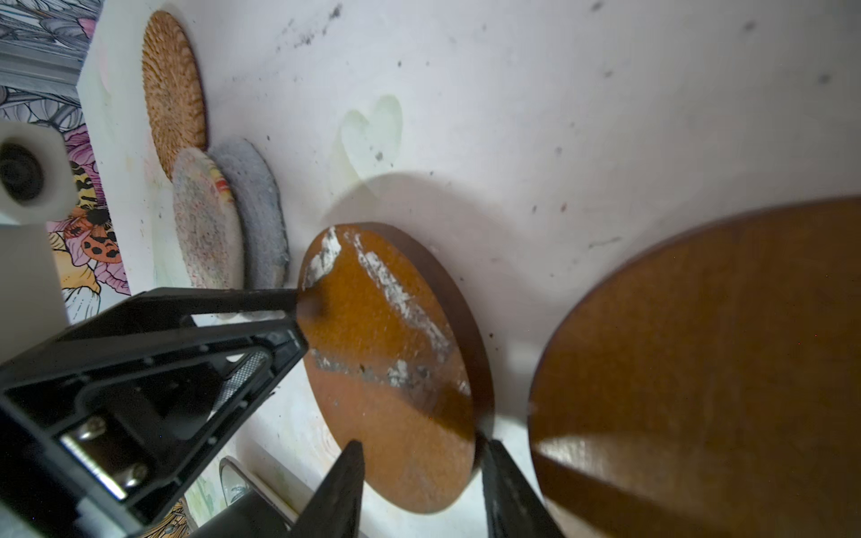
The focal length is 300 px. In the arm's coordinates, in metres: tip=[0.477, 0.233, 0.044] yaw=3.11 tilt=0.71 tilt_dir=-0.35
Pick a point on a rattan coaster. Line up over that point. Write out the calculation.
Rattan coaster: pixel (175, 88)
Spot straight below the gripper: (437, 437)
Error right in the picture: about -0.231 m
Error up in the picture: about 0.143 m
Picture right, in the arm's axes = (cos(yaw), sin(yaw)) = (cos(3.11), sin(3.11)) = (-1.000, 0.032)
Picture up, in the arm's axes = (-sin(yaw), cos(yaw)) = (-0.032, -1.000)
Move = error right * picture right + error up * picture up = -0.231 * (-1.000, 0.032) + 0.143 * (-0.032, -1.000) = (0.226, -0.150) m
New position = tip + move = (0.477, 0.233) + (0.226, -0.150) = (0.703, 0.083) m
Length of the move = sqrt(0.226^2 + (-0.150)^2) = 0.271 m
Lined up before the move (within 0.02 m)? 0.271 >= 0.02, so no
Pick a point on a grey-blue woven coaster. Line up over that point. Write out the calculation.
Grey-blue woven coaster: pixel (254, 214)
Spot straight below the gripper: (437, 437)
Error right in the picture: about -0.136 m
Error up in the picture: about 0.066 m
Picture right, in the arm's axes = (cos(yaw), sin(yaw)) = (cos(3.11), sin(3.11)) = (-1.000, 0.032)
Picture up, in the arm's axes = (-sin(yaw), cos(yaw)) = (-0.032, -1.000)
Move = error right * picture right + error up * picture up = -0.136 * (-1.000, 0.032) + 0.066 * (-0.032, -1.000) = (0.134, -0.070) m
New position = tip + move = (0.477, 0.233) + (0.134, -0.070) = (0.611, 0.163) m
Length of the move = sqrt(0.134^2 + (-0.070)^2) = 0.151 m
Lined up before the move (within 0.02 m)? 0.151 >= 0.02, so no
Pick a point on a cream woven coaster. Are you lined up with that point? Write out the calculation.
Cream woven coaster: pixel (207, 223)
Spot straight below the gripper: (437, 437)
Error right in the picture: about -0.189 m
Error up in the picture: about 0.059 m
Picture right, in the arm's axes = (cos(yaw), sin(yaw)) = (cos(3.11), sin(3.11)) = (-1.000, 0.032)
Picture up, in the arm's axes = (-sin(yaw), cos(yaw)) = (-0.032, -1.000)
Move = error right * picture right + error up * picture up = -0.189 * (-1.000, 0.032) + 0.059 * (-0.032, -1.000) = (0.187, -0.065) m
New position = tip + move = (0.477, 0.233) + (0.187, -0.065) = (0.664, 0.168) m
Length of the move = sqrt(0.187^2 + (-0.065)^2) = 0.198 m
Lined up (within 0.02 m)? 0.198 >= 0.02, so no
